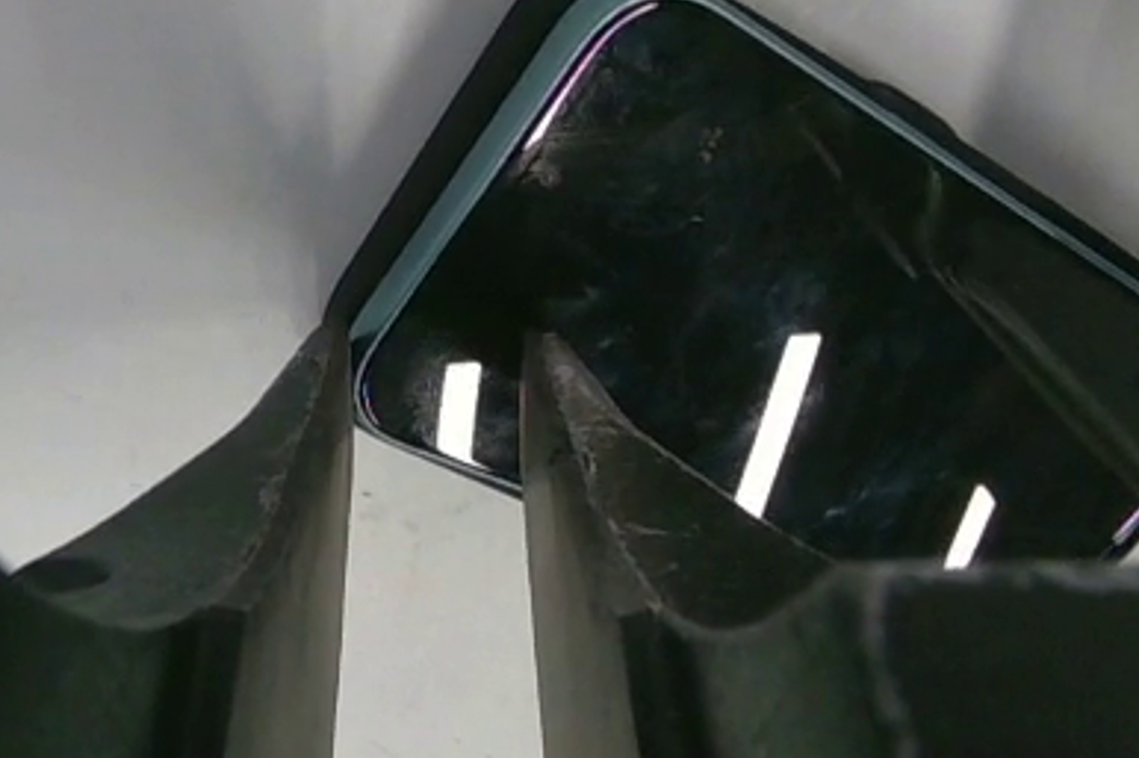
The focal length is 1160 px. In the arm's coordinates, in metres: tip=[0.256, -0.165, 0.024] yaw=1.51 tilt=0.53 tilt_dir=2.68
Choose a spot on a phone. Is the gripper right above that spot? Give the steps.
Phone: pixel (845, 314)
Going straight down, the gripper lands at: (430, 346)
Offset right in the picture ≈ 0.058 m
Offset up in the picture ≈ 0.000 m
Picture right, in the arm's axes = (cos(yaw), sin(yaw)) = (cos(1.51), sin(1.51)) = (0.061, 0.998)
Picture up, in the arm's axes = (-sin(yaw), cos(yaw)) = (-0.998, 0.061)
Move = offset right × picture right + offset up × picture up = 0.058 × (0.061, 0.998) + 0.000 × (-0.998, 0.061) = (0.004, 0.058) m
Goal = tip + move = (0.256, -0.165) + (0.004, 0.058) = (0.260, -0.107) m
Distance to move = √(0.004² + 0.058²) = 0.058 m
Lined up (within 0.02 m)? 0.058 ≥ 0.02, so no
